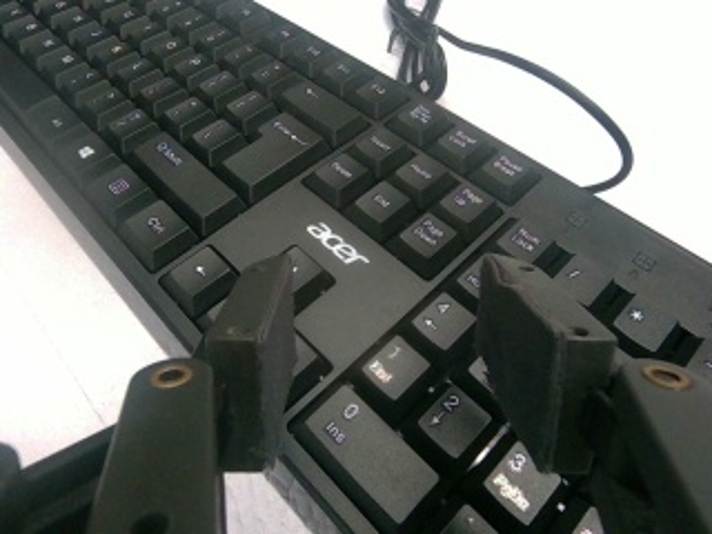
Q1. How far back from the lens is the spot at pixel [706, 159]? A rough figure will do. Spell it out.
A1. Twenty-one centimetres.

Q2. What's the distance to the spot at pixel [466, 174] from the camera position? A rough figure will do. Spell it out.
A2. Seventeen centimetres.

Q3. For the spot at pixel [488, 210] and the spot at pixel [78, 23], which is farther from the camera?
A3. The spot at pixel [78, 23].

